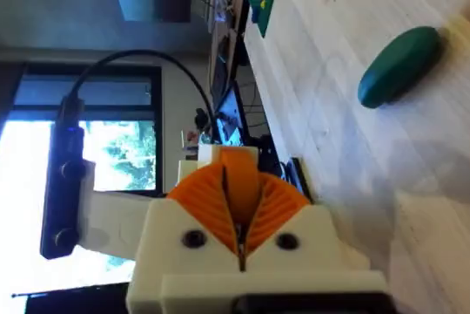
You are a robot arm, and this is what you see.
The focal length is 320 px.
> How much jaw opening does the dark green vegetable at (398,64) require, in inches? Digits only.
1.6
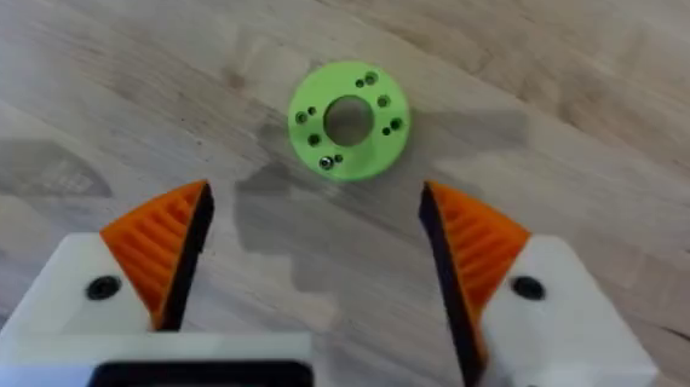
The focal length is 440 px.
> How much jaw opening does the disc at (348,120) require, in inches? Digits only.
3.5
